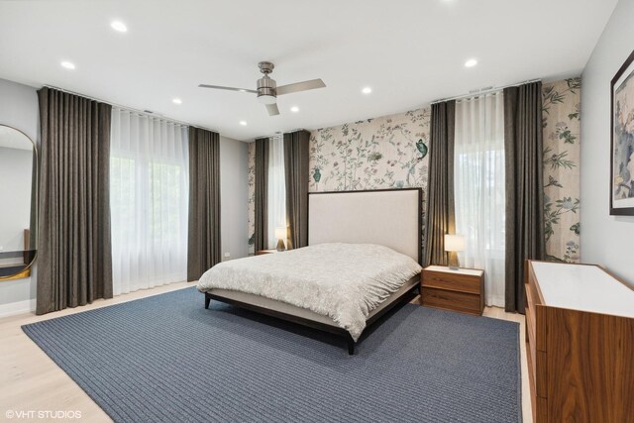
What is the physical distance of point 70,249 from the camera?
368cm

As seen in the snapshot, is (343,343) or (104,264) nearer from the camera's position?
(343,343)

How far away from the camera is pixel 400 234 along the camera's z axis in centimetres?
416

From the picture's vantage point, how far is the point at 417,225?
4.07m

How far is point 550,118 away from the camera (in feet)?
11.1

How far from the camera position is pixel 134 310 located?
355 centimetres

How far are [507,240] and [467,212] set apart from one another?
59 cm

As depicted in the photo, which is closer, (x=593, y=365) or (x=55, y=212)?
(x=593, y=365)

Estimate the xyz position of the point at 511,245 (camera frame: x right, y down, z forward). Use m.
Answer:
(2.32, 0.40, 3.41)

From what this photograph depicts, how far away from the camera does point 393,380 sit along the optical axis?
6.73 ft

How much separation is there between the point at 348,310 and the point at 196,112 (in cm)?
378

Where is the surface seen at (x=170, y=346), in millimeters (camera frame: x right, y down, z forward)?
(-1325, 1222, 2600)

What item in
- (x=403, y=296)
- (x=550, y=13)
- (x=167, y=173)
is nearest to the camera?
(x=550, y=13)

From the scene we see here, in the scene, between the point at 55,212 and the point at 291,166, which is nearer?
the point at 55,212

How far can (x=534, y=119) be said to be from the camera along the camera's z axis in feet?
10.9

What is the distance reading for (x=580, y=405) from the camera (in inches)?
50.4

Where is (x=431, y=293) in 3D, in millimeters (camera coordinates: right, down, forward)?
(1441, 1036, 3609)

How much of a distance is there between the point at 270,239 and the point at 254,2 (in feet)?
14.2

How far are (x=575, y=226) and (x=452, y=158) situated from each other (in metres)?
1.54

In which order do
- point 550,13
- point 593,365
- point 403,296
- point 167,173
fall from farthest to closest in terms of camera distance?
1. point 167,173
2. point 403,296
3. point 550,13
4. point 593,365

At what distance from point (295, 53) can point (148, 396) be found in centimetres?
301

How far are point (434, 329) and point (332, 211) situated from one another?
248 centimetres

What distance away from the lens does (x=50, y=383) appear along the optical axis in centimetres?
205
